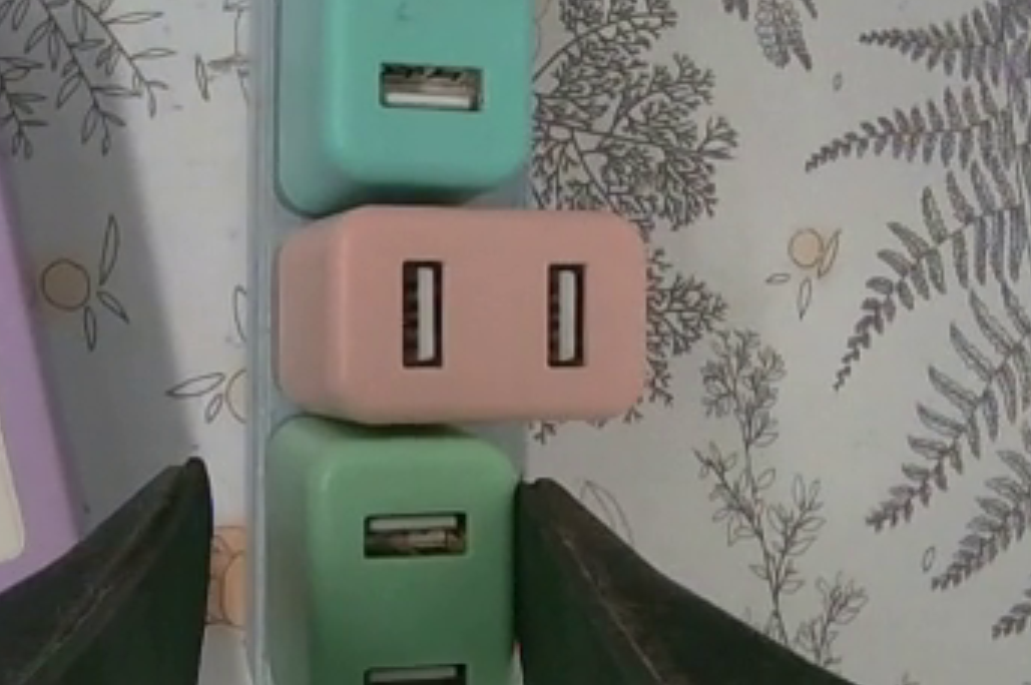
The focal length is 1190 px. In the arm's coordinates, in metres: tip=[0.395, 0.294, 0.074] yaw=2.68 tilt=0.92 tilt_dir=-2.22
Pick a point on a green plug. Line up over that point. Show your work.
Green plug: at (392, 596)
Going straight down, the gripper lands at: (358, 501)
Offset right in the picture ~ 0.002 m
Offset up in the picture ~ -0.010 m
Picture right, in the arm's axes = (cos(yaw), sin(yaw)) = (cos(2.68), sin(2.68)) = (-0.895, 0.445)
Picture up, in the arm's axes = (-sin(yaw), cos(yaw)) = (-0.445, -0.895)
Move = offset right * picture right + offset up * picture up = 0.002 * (-0.895, 0.445) + (-0.010) * (-0.445, -0.895) = (0.003, 0.010) m
Target = tip + move = (0.395, 0.294) + (0.003, 0.010) = (0.398, 0.304) m
Distance to move = sqrt(0.003**2 + 0.010**2) = 0.010 m
Lined up to begin with (within 0.02 m)? 0.010 < 0.02, so yes
